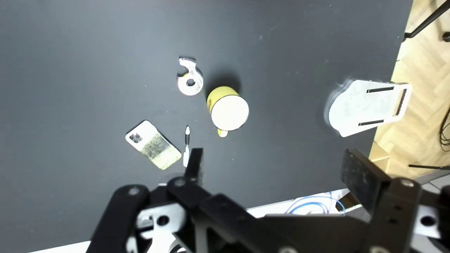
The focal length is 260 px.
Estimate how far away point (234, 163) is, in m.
0.80
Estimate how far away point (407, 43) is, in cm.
168.7
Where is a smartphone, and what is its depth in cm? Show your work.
Location: (154, 144)
Opposite edges: (134, 127), (172, 164)
Size in pixels = sqrt((172 - 134)**2 + (164 - 127)**2) = 53 px
Real size ~ 14.9 cm
Distance = focal length * real size / size in pixels = 260 * 14.9 / 53 = 73.1 cm
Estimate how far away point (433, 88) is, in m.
1.93
